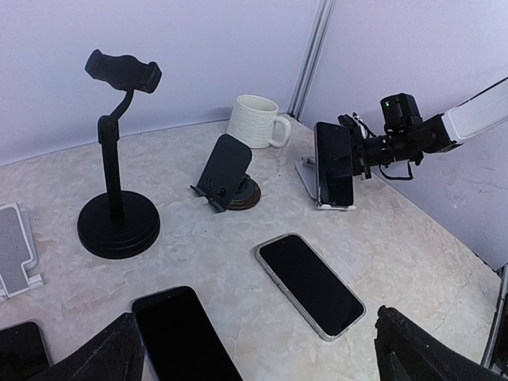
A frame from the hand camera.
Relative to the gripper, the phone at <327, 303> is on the right.
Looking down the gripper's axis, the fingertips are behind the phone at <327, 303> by 6.0 inches.
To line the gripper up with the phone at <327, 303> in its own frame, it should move 3.3 inches right and 6.5 inches down.
